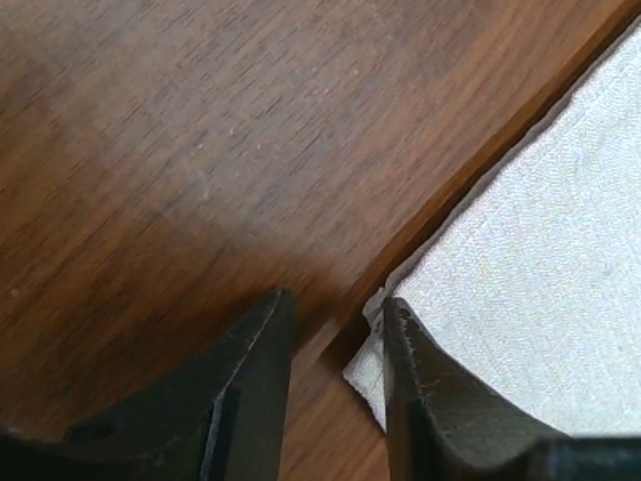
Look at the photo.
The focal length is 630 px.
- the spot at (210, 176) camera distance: 138 mm
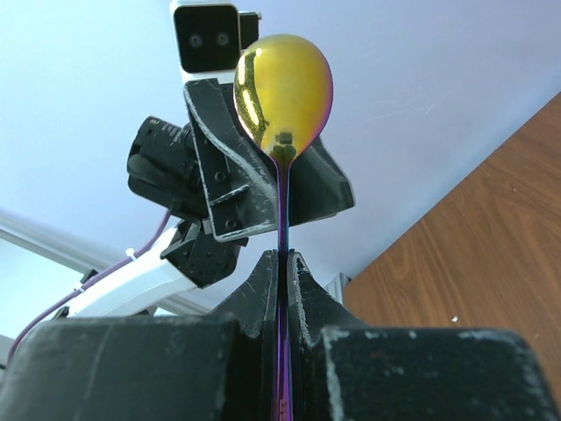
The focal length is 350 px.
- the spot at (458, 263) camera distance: 513 mm
